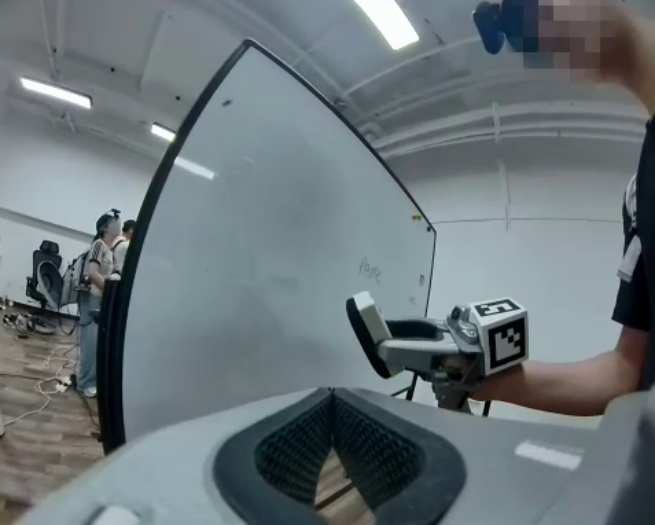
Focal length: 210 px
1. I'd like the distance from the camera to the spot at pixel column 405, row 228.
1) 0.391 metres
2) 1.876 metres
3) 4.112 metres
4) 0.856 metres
4)
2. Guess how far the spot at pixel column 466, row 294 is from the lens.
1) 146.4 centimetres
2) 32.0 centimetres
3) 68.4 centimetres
1)
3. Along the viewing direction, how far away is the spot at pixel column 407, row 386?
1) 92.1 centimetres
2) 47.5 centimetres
1)
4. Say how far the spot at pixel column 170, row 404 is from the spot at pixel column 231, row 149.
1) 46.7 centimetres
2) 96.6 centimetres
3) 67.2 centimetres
1)
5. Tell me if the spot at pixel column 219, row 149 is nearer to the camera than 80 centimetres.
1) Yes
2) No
1)
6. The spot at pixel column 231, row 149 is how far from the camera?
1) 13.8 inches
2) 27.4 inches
1)
